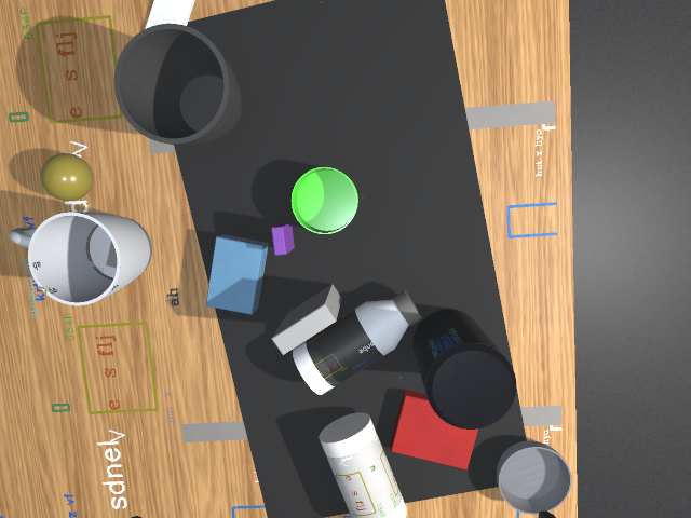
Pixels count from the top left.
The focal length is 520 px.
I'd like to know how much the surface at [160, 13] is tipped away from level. 0°
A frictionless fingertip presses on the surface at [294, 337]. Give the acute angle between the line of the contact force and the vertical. 0°
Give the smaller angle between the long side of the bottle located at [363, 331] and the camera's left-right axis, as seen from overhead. 34°
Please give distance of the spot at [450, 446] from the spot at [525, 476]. 0.083 m
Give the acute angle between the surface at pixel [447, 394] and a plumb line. 90°
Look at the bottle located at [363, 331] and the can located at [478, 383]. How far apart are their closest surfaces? 0.006 m
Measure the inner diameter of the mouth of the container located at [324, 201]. 0.056 m
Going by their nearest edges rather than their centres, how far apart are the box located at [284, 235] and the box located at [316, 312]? 0.048 m
